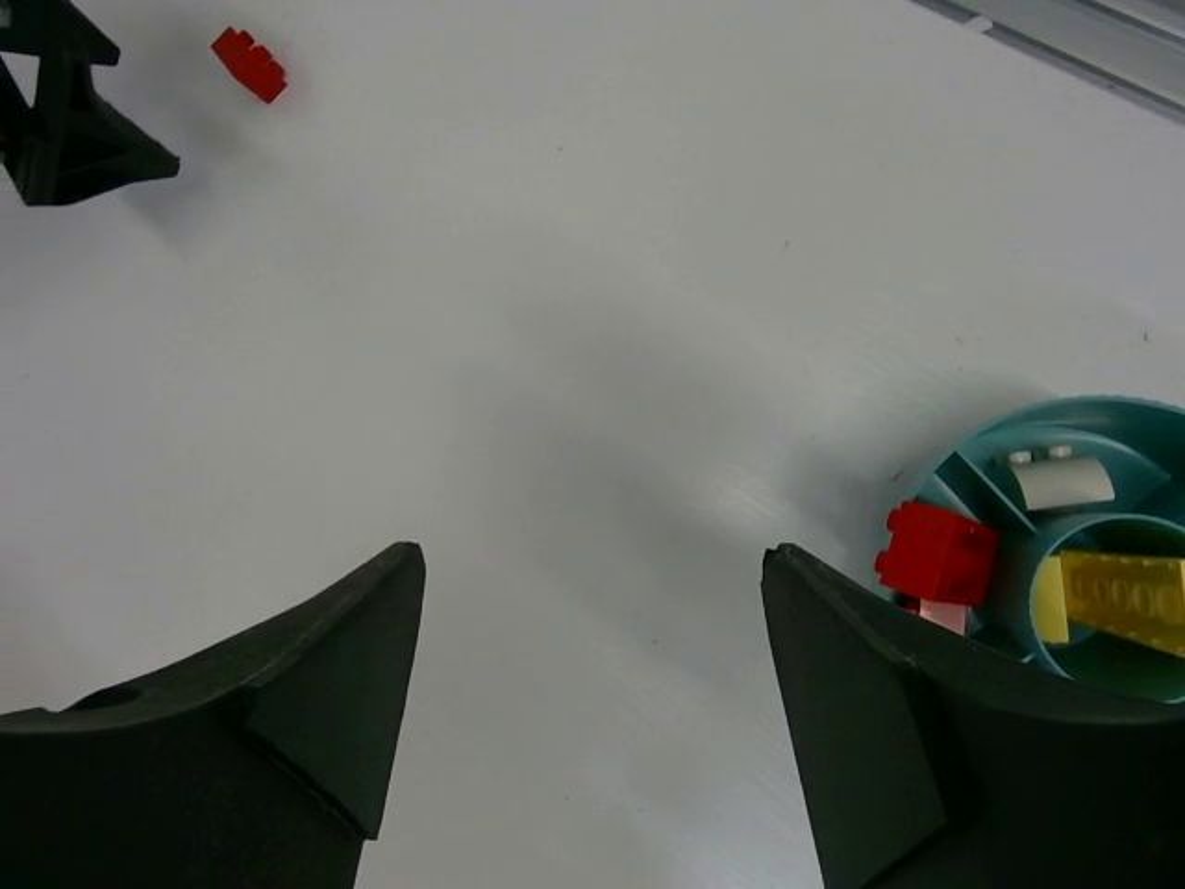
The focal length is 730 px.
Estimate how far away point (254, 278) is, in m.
0.470
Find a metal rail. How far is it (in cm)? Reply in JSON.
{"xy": [1093, 41], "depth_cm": 35.8}
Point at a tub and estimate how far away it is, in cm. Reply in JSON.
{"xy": [1093, 428], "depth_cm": 30.8}
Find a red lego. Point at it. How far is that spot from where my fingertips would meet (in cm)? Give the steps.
Where the fingertips would meet: pixel (592, 559), depth ≈ 14.9 cm
Red lego: pixel (941, 554), depth ≈ 24.9 cm
Ahead = object depth - fingertip depth = 24.9 - 14.9 = 10.0 cm
Right of the fingertips ≈ 11.8 cm
Down from the fingertips ≈ 1.3 cm
Distance = √(ahead² + right² + down²) = √(10.0² + 11.8² + 1.3²) = 15.5 cm
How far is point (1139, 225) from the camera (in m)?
0.346
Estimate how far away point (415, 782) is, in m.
0.418
